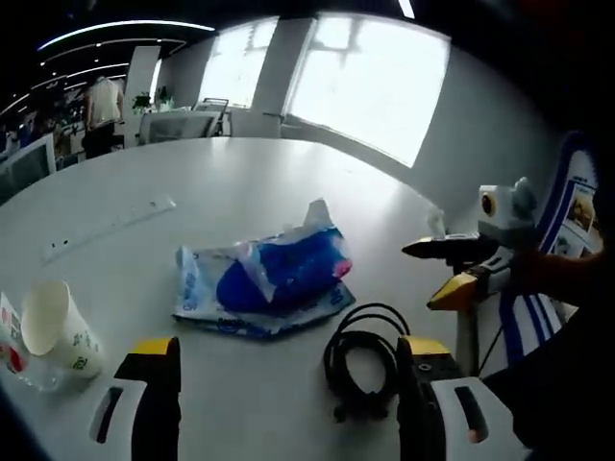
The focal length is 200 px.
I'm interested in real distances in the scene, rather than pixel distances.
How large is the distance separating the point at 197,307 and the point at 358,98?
87.35 inches

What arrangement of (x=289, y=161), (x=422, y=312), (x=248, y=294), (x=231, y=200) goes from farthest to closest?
(x=289, y=161) → (x=231, y=200) → (x=422, y=312) → (x=248, y=294)

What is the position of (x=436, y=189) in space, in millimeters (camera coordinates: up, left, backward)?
(502, -1279, -1545)

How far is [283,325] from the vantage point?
218 millimetres

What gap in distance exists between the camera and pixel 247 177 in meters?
0.508

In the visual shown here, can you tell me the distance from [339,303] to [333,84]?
7.620ft

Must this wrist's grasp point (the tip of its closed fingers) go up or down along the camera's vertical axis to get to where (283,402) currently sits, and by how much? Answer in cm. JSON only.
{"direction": "down", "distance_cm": 10.5}

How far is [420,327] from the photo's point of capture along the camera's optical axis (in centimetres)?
25.8

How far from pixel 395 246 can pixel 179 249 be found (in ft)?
1.389

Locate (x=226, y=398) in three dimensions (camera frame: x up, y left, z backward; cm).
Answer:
(-14.8, 7.0, -14.4)

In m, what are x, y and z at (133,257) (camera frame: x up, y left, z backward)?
(-0.022, 0.251, -0.230)

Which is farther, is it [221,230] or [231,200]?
[231,200]

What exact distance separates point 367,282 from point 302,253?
0.447 feet

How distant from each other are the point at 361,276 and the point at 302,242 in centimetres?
13.5

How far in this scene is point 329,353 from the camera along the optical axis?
20.3cm

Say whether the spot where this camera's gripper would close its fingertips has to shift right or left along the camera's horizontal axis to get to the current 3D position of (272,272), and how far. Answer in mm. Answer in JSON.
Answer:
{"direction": "left", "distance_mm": 29}

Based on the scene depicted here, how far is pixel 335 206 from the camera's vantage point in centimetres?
49.0

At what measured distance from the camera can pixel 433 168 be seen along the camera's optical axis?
1.476 metres

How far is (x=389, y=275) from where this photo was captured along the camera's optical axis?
1.105 feet

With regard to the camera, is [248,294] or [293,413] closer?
[293,413]

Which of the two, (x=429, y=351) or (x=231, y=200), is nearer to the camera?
(x=429, y=351)

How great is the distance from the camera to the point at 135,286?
0.655ft

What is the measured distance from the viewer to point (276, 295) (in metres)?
0.225

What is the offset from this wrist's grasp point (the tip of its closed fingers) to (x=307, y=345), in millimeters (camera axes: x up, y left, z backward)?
(-65, -11, -86)

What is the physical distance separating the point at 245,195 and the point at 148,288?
0.288m

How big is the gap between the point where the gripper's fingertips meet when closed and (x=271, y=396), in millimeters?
107

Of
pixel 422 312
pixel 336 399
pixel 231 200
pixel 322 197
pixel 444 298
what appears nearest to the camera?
pixel 444 298
